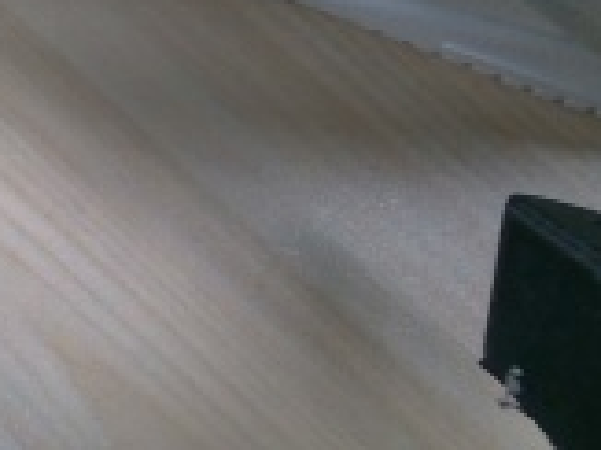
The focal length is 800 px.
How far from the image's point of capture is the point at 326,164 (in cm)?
14.7

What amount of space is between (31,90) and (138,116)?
0.021 m

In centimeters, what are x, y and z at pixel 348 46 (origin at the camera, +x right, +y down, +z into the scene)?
(0.8, -3.2, 14.8)

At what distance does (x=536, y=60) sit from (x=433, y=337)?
0.050 metres

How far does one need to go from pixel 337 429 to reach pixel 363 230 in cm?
3.5

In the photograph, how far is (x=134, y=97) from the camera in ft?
0.469

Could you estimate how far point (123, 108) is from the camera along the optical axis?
0.143 m

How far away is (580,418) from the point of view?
93mm

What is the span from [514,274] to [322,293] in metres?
0.049

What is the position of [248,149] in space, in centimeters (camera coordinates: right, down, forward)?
(-1.0, -1.4, 14.5)

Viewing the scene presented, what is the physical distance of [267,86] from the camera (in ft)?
0.479

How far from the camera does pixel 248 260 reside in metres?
0.145

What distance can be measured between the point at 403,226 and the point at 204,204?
0.115 feet

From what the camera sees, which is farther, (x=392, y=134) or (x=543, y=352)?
(x=392, y=134)

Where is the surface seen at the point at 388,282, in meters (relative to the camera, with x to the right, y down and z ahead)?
(0.015, 0.010, 0.148)

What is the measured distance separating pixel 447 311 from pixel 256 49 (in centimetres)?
5.7

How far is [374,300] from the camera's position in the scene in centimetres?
14.7

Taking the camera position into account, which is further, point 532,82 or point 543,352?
point 532,82

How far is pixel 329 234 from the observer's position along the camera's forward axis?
0.147 meters

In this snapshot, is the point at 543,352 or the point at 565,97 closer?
the point at 543,352

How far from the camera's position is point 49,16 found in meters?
0.141
